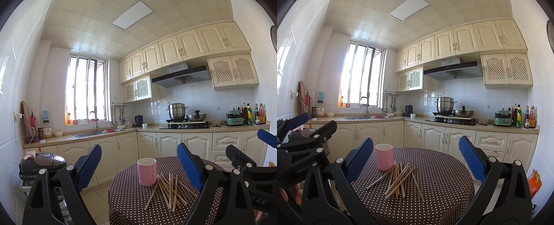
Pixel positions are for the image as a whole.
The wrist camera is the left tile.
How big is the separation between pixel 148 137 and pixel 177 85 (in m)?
1.040

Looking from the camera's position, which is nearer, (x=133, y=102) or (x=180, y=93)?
(x=180, y=93)

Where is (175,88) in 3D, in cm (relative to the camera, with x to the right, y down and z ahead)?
(67.1, -43.8, 184.7)

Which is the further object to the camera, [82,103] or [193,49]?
[82,103]

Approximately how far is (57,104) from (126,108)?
1444 mm

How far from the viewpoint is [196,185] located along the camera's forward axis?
0.208ft

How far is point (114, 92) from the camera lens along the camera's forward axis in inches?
85.72

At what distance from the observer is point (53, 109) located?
125.1 cm

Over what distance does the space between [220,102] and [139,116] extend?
4.846ft

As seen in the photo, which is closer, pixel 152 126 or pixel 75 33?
pixel 75 33

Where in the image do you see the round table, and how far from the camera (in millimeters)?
(131,206), 256 millimeters

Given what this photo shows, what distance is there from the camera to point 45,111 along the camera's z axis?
1.113 m

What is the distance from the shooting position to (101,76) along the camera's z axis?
2137mm

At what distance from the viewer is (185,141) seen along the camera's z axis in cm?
123.0

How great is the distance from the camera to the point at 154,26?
1.224 metres

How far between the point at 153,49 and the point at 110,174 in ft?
6.902

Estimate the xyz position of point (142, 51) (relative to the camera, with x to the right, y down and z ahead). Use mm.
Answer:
(85, -1149, 1811)

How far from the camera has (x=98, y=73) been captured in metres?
2.075
